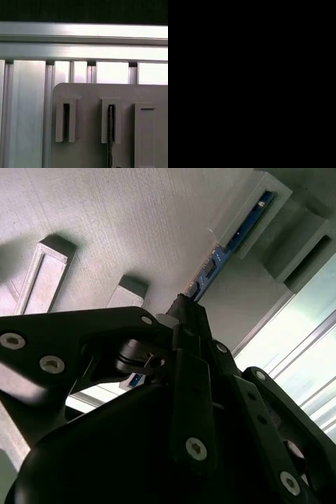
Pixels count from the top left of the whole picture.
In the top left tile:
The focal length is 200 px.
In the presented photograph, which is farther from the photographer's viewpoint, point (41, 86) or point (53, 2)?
point (53, 2)

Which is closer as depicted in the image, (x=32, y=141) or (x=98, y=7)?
(x=32, y=141)

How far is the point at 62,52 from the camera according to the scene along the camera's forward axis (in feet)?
0.637

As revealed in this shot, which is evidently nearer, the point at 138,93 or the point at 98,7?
the point at 138,93

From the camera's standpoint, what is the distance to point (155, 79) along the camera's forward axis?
7.34 inches

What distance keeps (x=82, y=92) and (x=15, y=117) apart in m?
0.067

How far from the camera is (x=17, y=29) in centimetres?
19.8

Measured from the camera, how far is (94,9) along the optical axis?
3.381 ft

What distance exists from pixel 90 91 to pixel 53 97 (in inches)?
1.36

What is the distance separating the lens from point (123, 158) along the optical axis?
17.4 cm

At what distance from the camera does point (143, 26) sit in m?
0.192

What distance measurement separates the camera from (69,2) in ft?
3.410

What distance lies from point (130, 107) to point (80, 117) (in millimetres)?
46

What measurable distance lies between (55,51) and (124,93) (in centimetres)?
7.7

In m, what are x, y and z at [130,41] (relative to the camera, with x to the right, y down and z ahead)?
(0.045, -0.040, 0.192)

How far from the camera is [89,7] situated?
1032 mm

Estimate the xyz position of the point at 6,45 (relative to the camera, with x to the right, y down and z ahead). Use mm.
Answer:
(-74, -36, 198)
